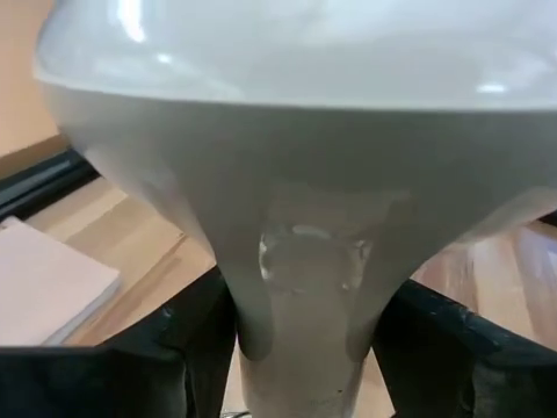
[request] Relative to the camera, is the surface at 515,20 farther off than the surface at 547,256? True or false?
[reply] False.
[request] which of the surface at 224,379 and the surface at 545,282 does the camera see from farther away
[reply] The surface at 545,282.
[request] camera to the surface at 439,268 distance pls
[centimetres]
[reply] Approximately 42.9 cm.
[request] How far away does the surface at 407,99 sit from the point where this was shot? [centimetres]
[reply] Approximately 4.7 cm.
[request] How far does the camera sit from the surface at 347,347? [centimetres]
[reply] Approximately 8.1 cm.
